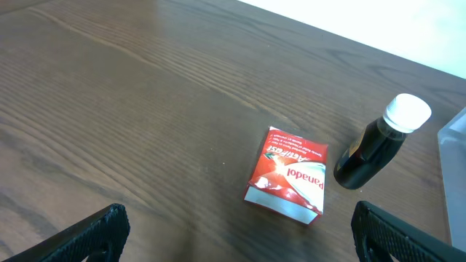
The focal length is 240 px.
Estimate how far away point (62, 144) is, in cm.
25.0
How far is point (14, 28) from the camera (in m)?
0.373
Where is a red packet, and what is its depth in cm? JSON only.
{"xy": [287, 182], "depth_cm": 22.1}
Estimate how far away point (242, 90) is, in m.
0.355
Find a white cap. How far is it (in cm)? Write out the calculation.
Pixel: (408, 111)
Edge pixels: (392, 127), (420, 99)
Apparent size = √((420 − 392)² + (127 − 99)²) = 40 px
Actual size ≈ 3.4 cm
Distance = focal length × actual size / apparent size = 240 × 3.4 / 40 = 20.4 cm
